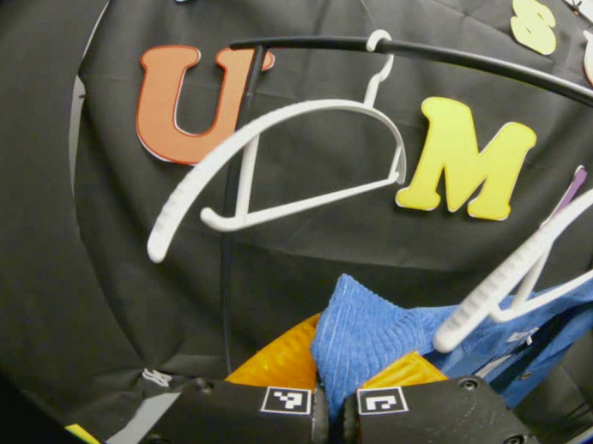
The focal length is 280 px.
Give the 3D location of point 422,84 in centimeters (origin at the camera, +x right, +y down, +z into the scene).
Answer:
(24.9, -31.6, 44.6)

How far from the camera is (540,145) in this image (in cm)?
47.5

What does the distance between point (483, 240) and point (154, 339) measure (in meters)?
1.084

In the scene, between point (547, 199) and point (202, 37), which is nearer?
point (202, 37)

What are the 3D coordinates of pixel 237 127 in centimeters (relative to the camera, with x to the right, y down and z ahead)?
(-7.7, -13.1, 31.8)

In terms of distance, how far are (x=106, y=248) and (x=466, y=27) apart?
1119mm

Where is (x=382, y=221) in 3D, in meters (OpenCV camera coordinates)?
(0.183, 0.001, 0.568)

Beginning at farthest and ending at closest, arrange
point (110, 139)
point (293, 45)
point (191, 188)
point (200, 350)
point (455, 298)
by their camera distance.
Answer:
point (200, 350)
point (455, 298)
point (110, 139)
point (293, 45)
point (191, 188)

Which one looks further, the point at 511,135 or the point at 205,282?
the point at 205,282

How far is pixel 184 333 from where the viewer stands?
2.597ft

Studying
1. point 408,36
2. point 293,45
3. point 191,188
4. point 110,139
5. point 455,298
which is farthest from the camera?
point 455,298

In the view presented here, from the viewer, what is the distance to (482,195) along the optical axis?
1.763 feet

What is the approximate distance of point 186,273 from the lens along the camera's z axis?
0.668 meters

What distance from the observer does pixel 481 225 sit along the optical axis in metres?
0.573

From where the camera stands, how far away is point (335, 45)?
21.2 cm

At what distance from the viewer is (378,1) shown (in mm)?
373

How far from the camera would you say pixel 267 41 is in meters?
0.255

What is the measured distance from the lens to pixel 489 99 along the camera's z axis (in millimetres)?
441

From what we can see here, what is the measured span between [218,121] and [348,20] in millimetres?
357

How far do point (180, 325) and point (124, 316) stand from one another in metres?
0.202

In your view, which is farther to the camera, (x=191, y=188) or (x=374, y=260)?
(x=374, y=260)

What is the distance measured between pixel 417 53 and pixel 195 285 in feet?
2.404

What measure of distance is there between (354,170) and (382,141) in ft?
0.286
